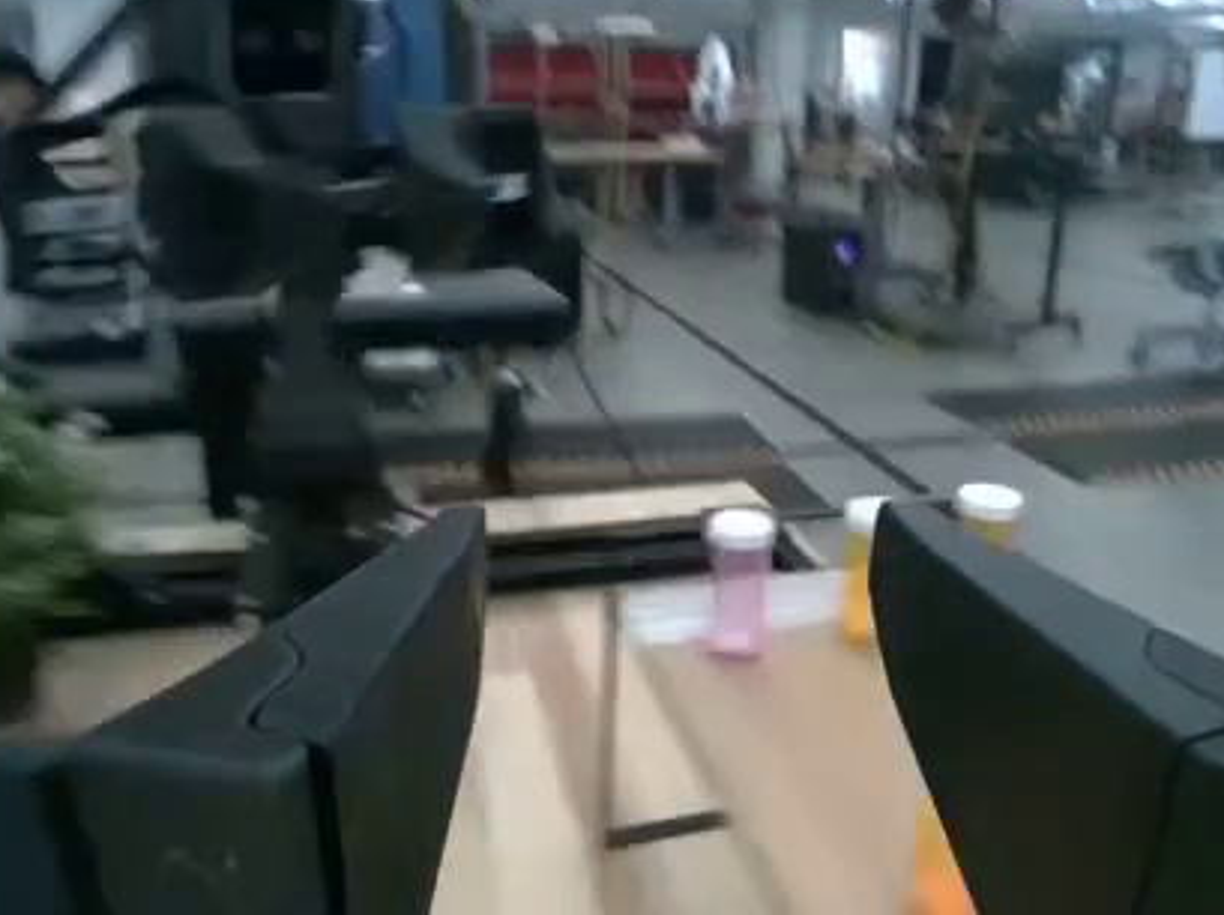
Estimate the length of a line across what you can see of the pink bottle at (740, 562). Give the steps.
Real span ≈ 6.4 cm
Edges: (740, 509), (740, 656)
Apparent span = 656 − 509 = 147 px
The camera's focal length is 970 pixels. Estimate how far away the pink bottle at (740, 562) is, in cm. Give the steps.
Depth = focal length × real span ÷ apparent span = 970 × 6.4 ÷ 147 = 42.2 cm
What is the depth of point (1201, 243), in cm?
504.2
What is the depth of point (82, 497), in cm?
57.2
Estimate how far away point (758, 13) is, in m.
5.099
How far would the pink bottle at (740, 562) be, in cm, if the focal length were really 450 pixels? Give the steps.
Depth = focal length × real span ÷ apparent span = 450 × 6.4 ÷ 147 = 19.6 cm
